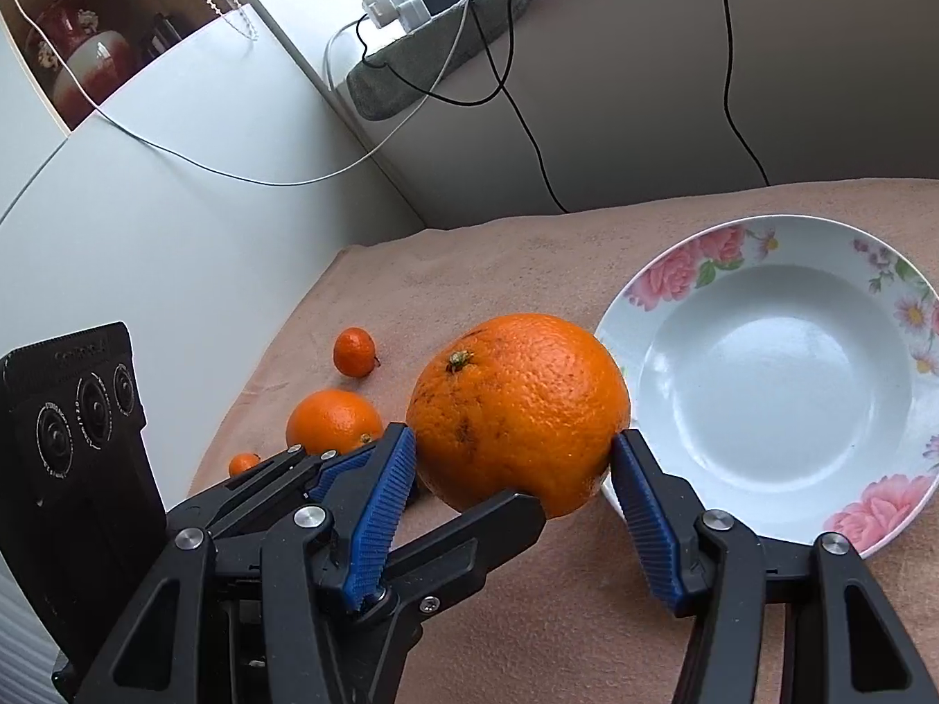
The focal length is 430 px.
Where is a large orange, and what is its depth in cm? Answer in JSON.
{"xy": [523, 403], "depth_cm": 11.1}
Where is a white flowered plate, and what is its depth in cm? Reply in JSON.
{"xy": [792, 366], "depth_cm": 17.0}
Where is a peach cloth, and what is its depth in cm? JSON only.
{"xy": [546, 682], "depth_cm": 13.4}
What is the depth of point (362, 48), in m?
0.515
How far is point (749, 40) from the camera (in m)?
0.267
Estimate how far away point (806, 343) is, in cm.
17.1
